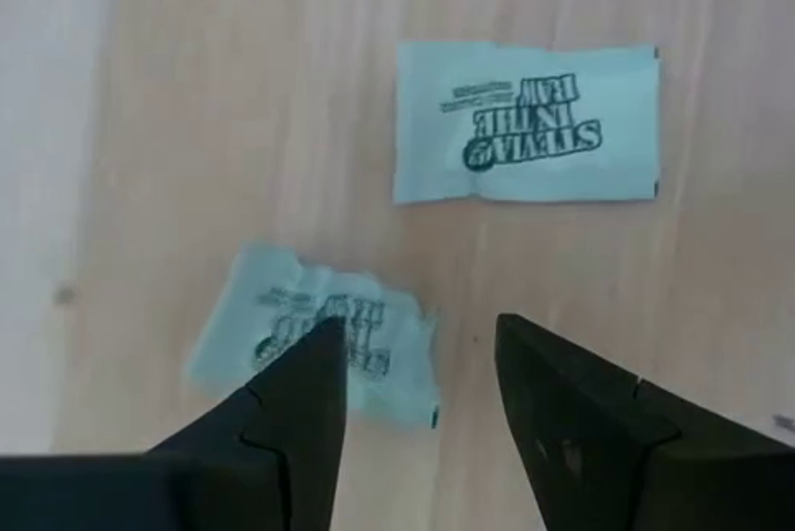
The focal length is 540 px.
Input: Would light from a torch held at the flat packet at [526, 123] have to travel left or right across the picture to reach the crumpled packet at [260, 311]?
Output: left
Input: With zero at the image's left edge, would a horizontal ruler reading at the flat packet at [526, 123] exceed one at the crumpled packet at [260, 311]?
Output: yes
